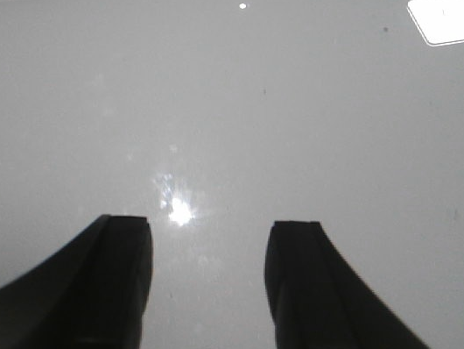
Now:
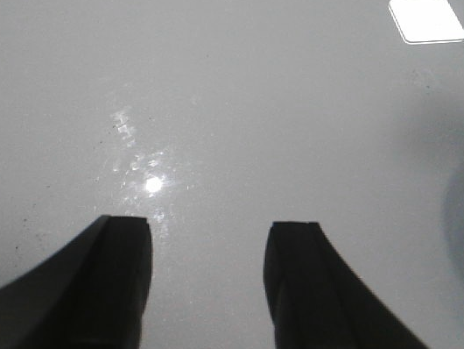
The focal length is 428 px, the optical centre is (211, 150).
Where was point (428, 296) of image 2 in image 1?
out of view
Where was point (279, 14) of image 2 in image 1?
[299, 143]
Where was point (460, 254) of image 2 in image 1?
out of view
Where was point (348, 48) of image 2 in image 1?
[378, 184]
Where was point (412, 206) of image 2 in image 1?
out of view
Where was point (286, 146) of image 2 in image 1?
hidden
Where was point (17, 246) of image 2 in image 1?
out of view
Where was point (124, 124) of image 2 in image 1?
hidden
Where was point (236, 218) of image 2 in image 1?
out of view
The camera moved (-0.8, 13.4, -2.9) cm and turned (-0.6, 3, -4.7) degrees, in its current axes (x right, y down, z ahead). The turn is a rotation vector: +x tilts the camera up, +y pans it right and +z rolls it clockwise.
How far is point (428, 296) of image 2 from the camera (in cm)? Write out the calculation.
Match in image 1: out of view, so can't triangulate
Depth ≈ 28.2 cm
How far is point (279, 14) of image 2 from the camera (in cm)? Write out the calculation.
Match in image 1: (299, 143)
Lens distortion: small
Corrected for the turn = (299, 143) rotated by (0.6, -3, 4.7) degrees = (276, 145)
Disparity in y = 145 - 14 = 131 px
Pixels from centre = 145 - 150 = -5 px
Depth = (focal length · move down - pixels from centre · move ahead) / disparity = (428 · 13.4 - (-5) · (-2.9)) / 131 = (5735.2 - 14.5) / 131 = 5720.7 / 131 = 43.7 cm
